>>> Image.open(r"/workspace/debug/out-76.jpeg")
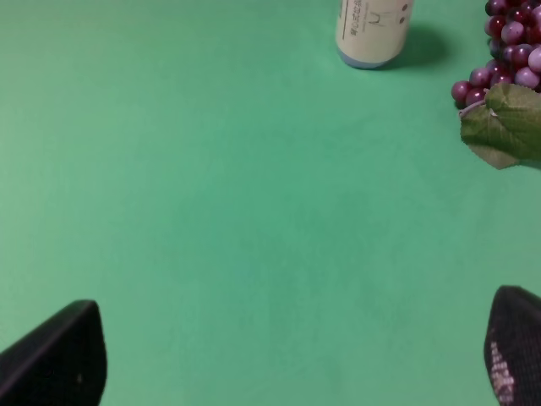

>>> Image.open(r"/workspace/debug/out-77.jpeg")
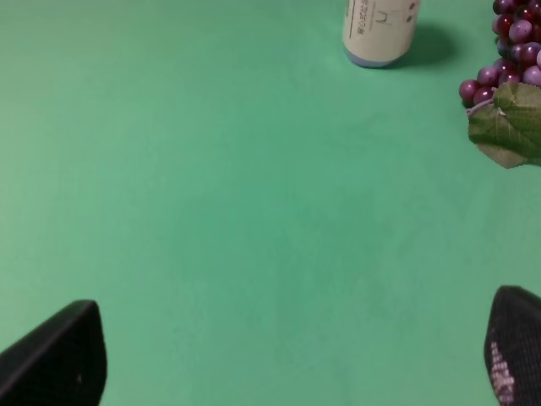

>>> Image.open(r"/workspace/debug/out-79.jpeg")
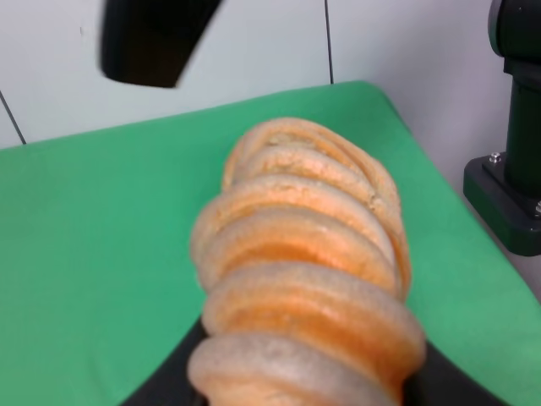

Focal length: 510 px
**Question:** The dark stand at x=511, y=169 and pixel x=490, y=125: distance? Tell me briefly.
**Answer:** Straight-line distance, the dark stand at x=511, y=169 to pixel x=490, y=125: 38.2 cm.

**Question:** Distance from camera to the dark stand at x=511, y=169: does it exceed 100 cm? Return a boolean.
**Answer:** False

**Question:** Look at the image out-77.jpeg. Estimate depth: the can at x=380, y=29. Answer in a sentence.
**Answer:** The can at x=380, y=29 has a depth from the camera of 41.3 cm.

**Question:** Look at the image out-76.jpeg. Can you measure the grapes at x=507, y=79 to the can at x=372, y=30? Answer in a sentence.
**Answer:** The direct distance between the grapes at x=507, y=79 and the can at x=372, y=30 works out to 11.0 cm.

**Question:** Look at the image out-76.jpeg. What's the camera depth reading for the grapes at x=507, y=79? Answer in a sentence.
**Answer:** The grapes at x=507, y=79 have a depth from the camera of 39.0 cm.

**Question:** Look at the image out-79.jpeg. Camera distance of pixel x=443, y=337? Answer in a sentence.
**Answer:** The distance between the lens and pixel x=443, y=337 is 36.5 cm.

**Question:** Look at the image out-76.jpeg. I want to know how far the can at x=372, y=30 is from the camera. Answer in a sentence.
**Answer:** The depth of the can at x=372, y=30 is 41.5 cm.

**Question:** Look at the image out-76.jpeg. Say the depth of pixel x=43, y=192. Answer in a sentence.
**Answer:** The z-distance from the camera to pixel x=43, y=192 is 39.6 cm.

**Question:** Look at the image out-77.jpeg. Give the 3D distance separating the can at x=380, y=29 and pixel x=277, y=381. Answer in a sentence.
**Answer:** The can at x=380, y=29 and pixel x=277, y=381 are 28.0 cm apart.

